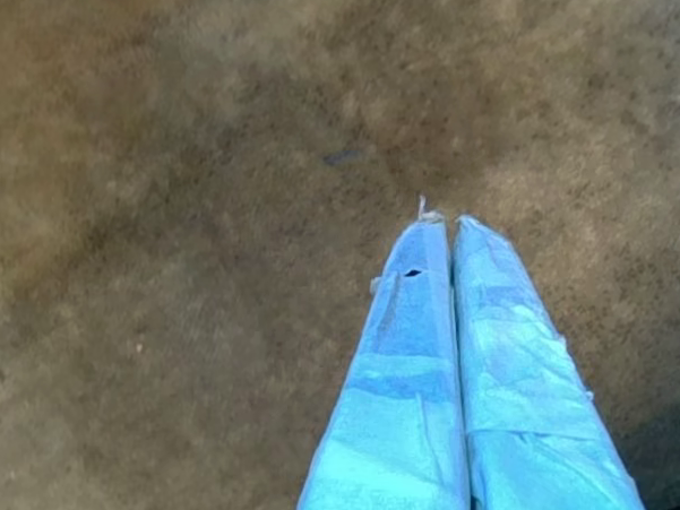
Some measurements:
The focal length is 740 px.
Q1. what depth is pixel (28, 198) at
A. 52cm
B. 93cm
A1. A. 52cm

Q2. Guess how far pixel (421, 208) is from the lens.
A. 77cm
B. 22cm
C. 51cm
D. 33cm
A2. C. 51cm

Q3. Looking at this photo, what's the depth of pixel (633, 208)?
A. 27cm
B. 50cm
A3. B. 50cm

